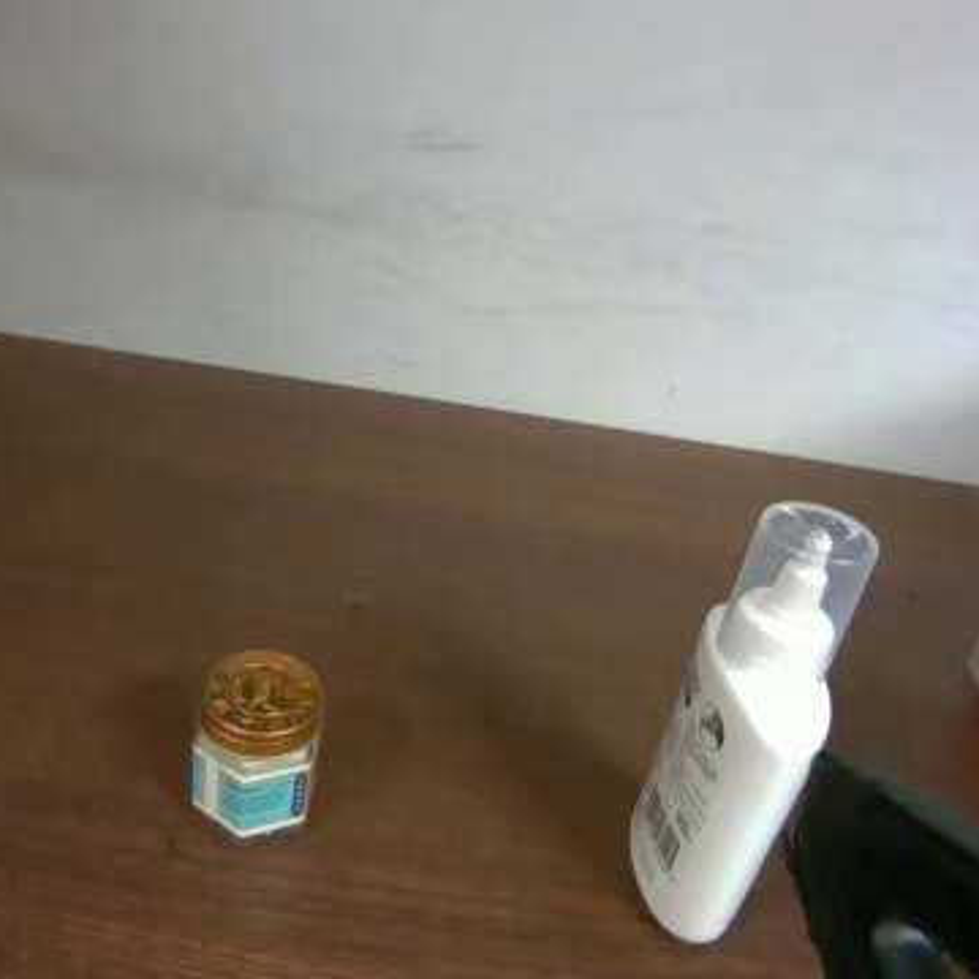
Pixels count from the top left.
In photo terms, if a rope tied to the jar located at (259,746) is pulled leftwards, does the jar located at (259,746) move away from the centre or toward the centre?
away from the centre

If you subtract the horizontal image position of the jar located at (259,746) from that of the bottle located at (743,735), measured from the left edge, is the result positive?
yes

